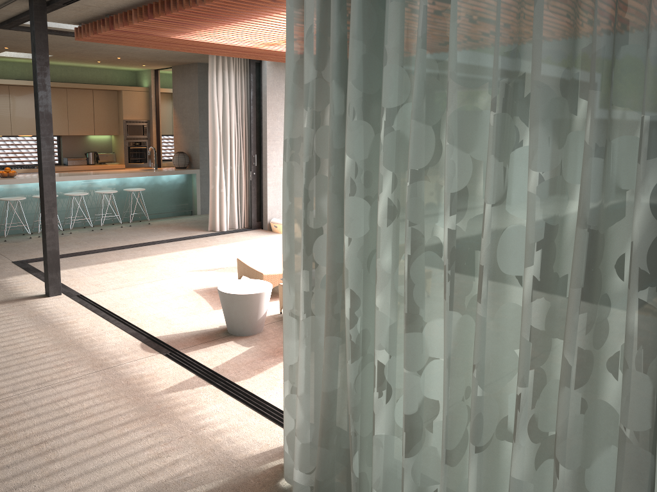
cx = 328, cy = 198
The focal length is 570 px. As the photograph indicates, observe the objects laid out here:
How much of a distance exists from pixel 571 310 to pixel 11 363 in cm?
406

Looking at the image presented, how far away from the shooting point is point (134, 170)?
1080 cm

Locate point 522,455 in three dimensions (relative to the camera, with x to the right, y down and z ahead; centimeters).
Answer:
(63, 83, 183)

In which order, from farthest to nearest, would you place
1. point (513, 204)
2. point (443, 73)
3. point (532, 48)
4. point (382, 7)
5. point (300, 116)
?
point (300, 116) > point (382, 7) > point (443, 73) > point (513, 204) > point (532, 48)

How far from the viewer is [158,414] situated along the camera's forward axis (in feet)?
11.4

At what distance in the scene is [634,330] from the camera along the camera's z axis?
155 centimetres

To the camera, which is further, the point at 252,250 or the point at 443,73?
the point at 252,250

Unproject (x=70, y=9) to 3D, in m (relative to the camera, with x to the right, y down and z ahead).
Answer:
(-2.71, -1.98, 5.96)

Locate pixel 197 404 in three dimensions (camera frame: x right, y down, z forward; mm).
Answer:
(-830, 1306, 3588)

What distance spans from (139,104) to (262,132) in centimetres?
413

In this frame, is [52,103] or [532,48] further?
[52,103]

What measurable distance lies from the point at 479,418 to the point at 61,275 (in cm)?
604

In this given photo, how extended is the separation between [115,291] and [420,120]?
497 centimetres

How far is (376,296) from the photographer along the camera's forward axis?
226 cm

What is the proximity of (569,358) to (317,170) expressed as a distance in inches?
51.7

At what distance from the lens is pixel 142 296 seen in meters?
5.91

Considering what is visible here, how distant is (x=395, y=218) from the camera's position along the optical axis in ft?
7.15

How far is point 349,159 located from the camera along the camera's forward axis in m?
2.26

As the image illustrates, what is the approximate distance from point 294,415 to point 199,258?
514cm

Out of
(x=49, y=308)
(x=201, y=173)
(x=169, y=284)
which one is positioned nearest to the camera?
(x=49, y=308)

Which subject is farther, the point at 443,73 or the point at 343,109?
the point at 343,109

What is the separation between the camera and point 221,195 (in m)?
9.41

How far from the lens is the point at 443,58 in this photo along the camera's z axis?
80.2 inches
